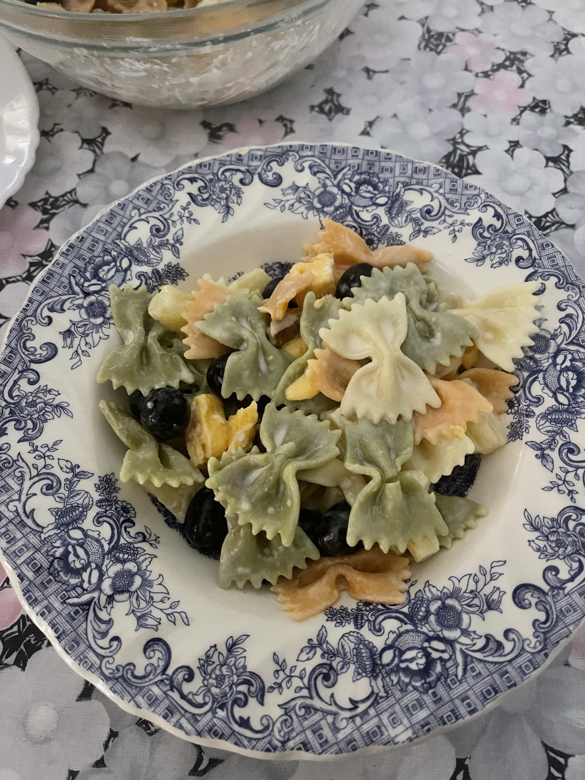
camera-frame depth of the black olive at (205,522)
Roughly 293 mm

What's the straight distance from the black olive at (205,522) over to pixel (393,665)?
Roughly 85 mm

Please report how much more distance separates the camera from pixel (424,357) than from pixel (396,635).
Roughly 46 mm

